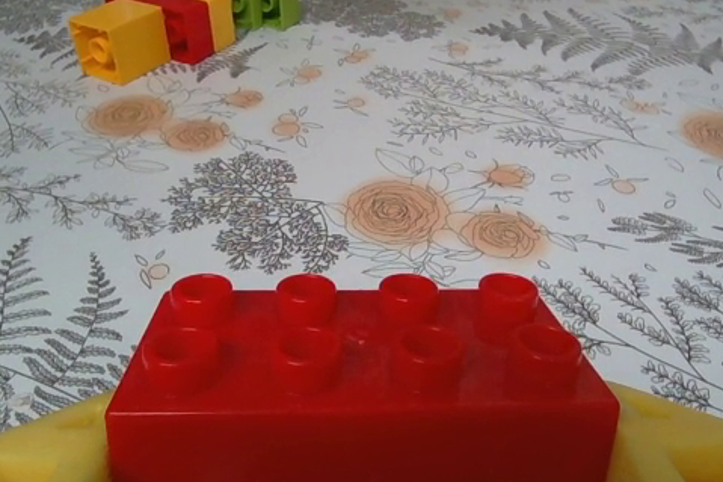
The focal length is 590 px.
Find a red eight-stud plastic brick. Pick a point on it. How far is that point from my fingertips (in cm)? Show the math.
Where the fingertips would meet: pixel (359, 420), depth ≈ 9.3 cm
Red eight-stud plastic brick: pixel (302, 407), depth ≈ 6.9 cm
Ahead = object depth − fingertip depth = 6.9 − 9.3 = -2.4 cm
Right of the fingertips ≈ -0.7 cm
Down from the fingertips ≈ -1.1 cm
Straight-line distance = √(ahead² + right² + down²) = √((-2.4)² + (-0.7)² + (-1.1)²) = 2.7 cm
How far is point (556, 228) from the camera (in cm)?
22.5
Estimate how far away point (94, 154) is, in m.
0.264
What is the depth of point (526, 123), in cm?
28.8
